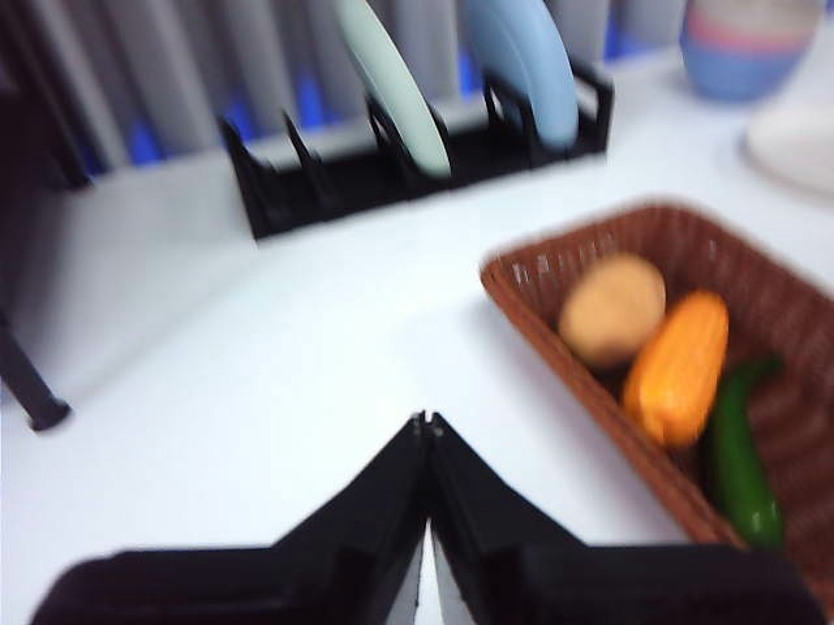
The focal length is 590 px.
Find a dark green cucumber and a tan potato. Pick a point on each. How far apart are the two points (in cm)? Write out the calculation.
Dark green cucumber: at (743, 494), depth ≈ 30.5 cm
Tan potato: at (615, 306), depth ≈ 36.9 cm
Offset across the image ≈ 10.7 cm
Depth offset = 36.9 − 30.5 = 6.4 cm
Distance = √(offset across the image² + depth offset²) = √(10.7² + 6.4²) = 12.5 cm
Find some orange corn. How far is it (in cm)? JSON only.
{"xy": [673, 378], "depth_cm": 34.5}
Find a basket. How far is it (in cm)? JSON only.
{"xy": [779, 315], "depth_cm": 40.7}
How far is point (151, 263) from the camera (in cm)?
57.3
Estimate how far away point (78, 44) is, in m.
0.632
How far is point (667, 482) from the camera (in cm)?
29.6
